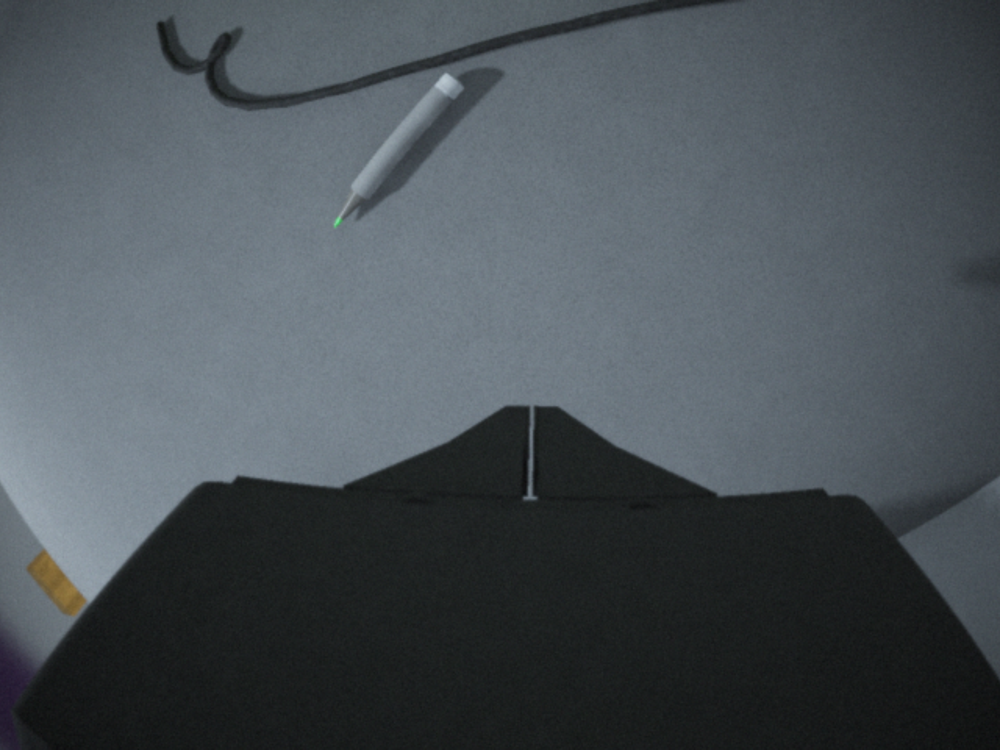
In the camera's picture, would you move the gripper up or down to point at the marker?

up

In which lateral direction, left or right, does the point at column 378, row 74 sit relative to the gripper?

left

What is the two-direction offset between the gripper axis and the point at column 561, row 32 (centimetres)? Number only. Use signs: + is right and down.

+1.3, -14.8

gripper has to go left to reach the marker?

yes

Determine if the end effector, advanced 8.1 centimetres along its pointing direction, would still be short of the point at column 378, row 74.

yes

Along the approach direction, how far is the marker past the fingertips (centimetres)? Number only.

11.6

